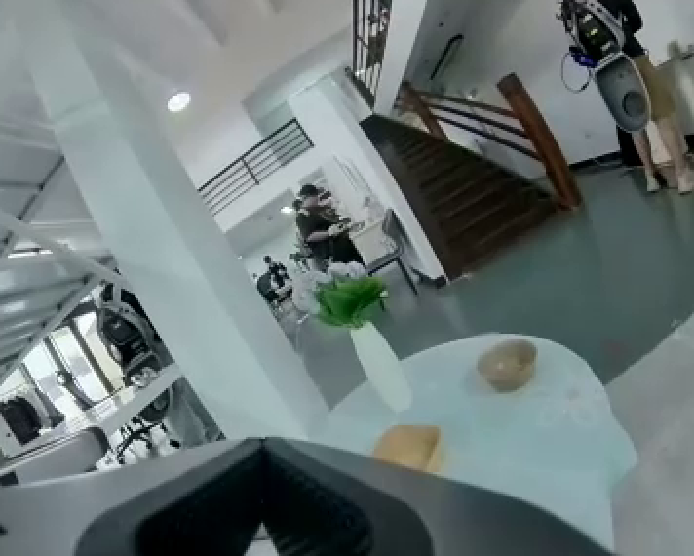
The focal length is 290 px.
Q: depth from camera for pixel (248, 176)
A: Approximately 590.2 cm.
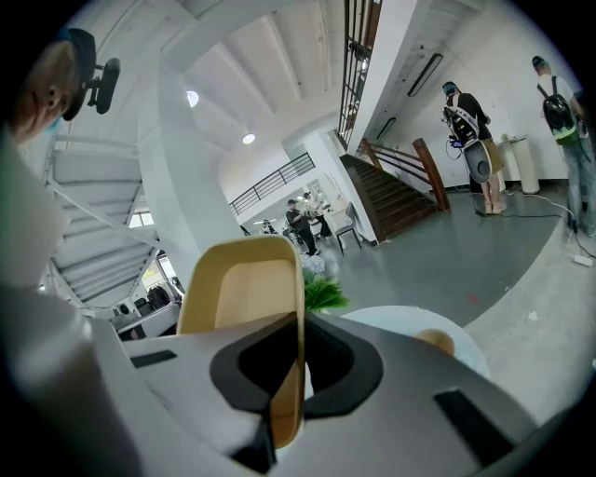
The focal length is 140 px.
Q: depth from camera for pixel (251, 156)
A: Approximately 545.4 cm.
